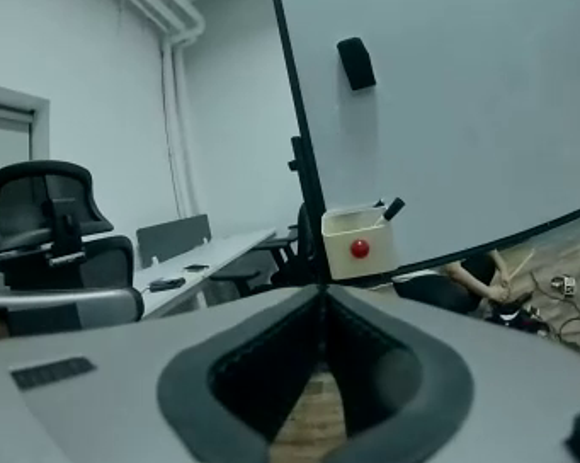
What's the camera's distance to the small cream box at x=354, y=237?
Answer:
Approximately 0.4 meters
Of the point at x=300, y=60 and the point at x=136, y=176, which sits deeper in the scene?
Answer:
The point at x=136, y=176
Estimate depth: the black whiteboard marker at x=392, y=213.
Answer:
Approximately 0.4 meters
